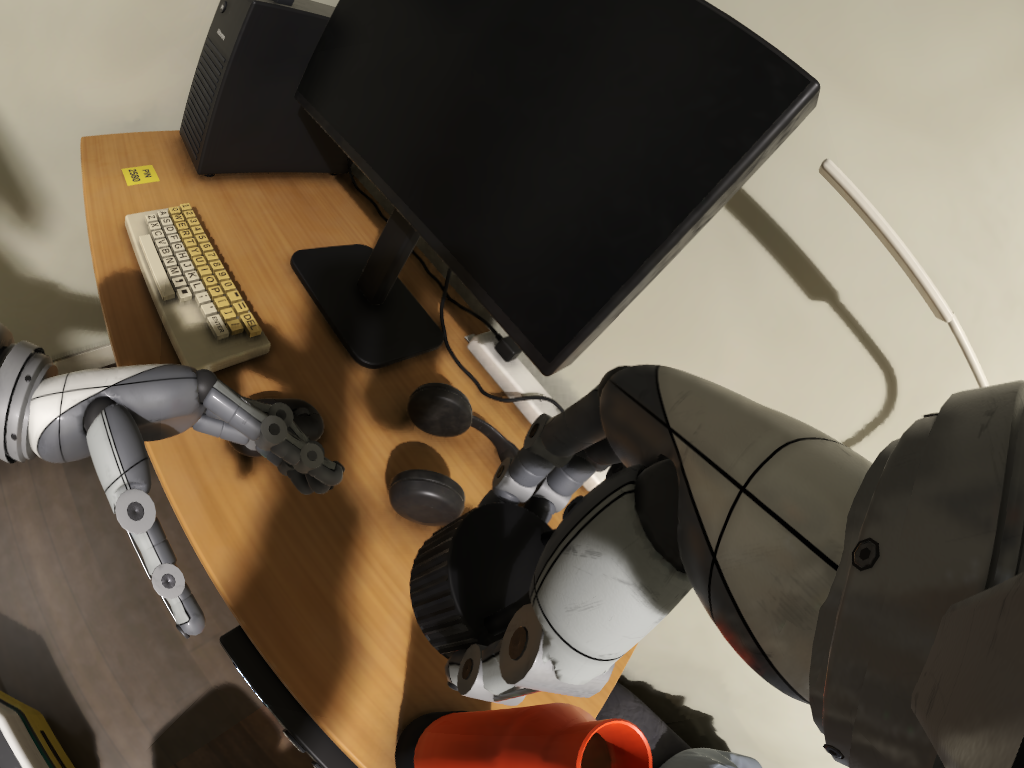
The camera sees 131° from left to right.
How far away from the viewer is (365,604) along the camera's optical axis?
375 millimetres

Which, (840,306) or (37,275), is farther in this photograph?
(37,275)

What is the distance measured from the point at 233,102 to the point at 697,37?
661mm

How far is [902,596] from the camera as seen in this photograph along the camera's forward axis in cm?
3.0

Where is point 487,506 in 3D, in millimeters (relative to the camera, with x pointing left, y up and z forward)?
(10, -49, 176)

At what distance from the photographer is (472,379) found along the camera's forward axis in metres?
0.667

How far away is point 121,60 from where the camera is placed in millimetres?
437

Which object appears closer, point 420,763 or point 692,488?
point 692,488

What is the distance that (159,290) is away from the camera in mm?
406

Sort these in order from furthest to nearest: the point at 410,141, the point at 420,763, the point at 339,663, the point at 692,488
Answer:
the point at 410,141 → the point at 339,663 → the point at 420,763 → the point at 692,488

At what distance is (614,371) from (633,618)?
81 mm

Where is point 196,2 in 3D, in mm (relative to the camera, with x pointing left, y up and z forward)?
(581, 703, 458)

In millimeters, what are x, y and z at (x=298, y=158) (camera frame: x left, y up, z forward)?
(404, 427, 708)

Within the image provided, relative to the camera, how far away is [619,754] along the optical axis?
207mm

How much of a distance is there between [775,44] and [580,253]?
18.40 inches

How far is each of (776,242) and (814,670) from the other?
611 millimetres

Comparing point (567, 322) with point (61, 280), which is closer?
point (567, 322)

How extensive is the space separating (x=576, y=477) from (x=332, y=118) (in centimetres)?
56.2

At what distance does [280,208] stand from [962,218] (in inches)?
40.96

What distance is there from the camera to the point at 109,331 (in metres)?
0.360

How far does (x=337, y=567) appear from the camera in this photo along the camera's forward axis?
0.383m

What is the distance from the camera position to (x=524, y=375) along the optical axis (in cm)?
70.2

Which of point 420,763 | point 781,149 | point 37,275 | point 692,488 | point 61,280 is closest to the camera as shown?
point 692,488
